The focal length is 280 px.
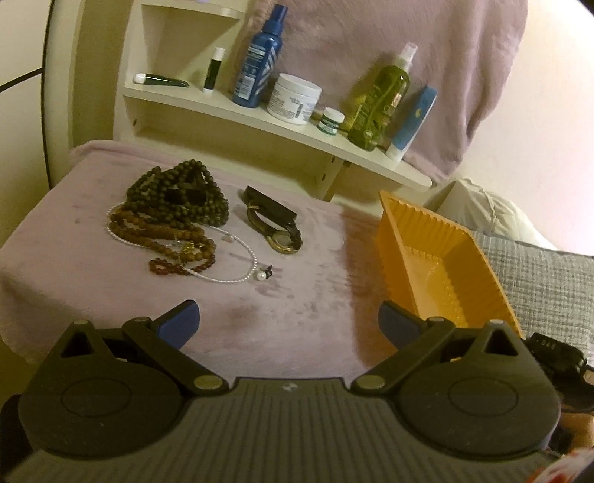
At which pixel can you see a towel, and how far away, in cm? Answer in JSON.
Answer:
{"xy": [389, 49], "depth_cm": 31.5}

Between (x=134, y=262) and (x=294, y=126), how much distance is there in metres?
0.260

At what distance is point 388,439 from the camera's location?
3.9cm

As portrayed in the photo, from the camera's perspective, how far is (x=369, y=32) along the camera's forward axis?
301mm

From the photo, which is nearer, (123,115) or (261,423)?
(261,423)

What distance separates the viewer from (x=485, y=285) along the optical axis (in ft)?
1.110

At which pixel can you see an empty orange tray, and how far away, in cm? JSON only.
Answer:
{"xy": [439, 260], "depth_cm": 42.8}

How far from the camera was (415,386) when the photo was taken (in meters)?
0.054

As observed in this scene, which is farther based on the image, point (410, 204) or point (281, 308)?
point (410, 204)

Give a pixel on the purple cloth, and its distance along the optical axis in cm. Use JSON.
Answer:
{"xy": [75, 275], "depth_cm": 18.7}

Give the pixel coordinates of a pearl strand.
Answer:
(238, 275)

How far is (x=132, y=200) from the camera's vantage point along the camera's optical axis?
26.5cm

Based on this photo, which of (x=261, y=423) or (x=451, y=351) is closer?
(x=261, y=423)

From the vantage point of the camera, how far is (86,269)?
19.7cm

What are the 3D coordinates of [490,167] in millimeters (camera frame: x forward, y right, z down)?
(479, 446, -153)

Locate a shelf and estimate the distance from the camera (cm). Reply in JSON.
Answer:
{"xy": [283, 126], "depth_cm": 33.6}

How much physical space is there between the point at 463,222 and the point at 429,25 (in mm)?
378

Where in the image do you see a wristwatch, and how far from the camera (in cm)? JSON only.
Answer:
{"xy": [274, 223], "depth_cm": 34.2}

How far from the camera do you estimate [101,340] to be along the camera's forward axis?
0.067 meters

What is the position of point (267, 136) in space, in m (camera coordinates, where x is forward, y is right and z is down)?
(0.433, -0.037, -0.164)

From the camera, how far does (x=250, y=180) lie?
0.387 metres

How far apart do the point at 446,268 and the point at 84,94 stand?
0.720m

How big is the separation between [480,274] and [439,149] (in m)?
0.224
